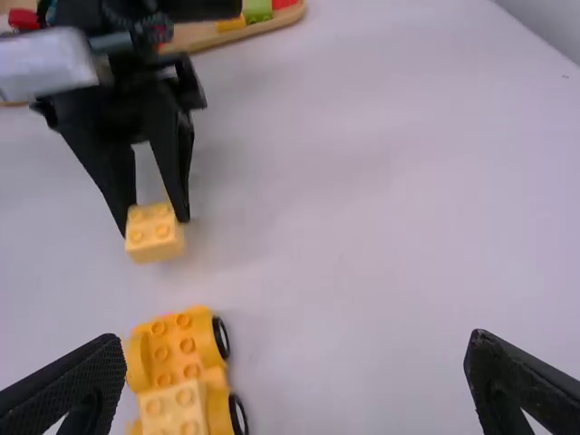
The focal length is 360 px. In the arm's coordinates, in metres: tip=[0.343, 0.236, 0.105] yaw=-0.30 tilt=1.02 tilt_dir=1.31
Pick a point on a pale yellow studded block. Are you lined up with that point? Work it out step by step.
Pale yellow studded block: at (154, 231)
Spot straight below the gripper: (311, 405)
Error right in the picture ≈ -0.094 m
Error up in the picture ≈ 0.094 m
Picture right, in the arm's axes = (cos(yaw), sin(yaw)) = (cos(-0.30), sin(-0.30)) = (0.955, -0.296)
Picture up, in the arm's axes = (-sin(yaw), cos(yaw)) = (0.296, 0.955)
Move = error right * picture right + error up * picture up = -0.094 * (0.955, -0.296) + 0.094 * (0.296, 0.955) = (-0.062, 0.118) m
Target = tip + move = (0.343, 0.236) + (-0.062, 0.118) = (0.281, 0.354) m
Length of the move = sqrt((-0.062)^2 + 0.118^2) = 0.133 m
Lined up (within 0.02 m)? 0.133 >= 0.02, so no
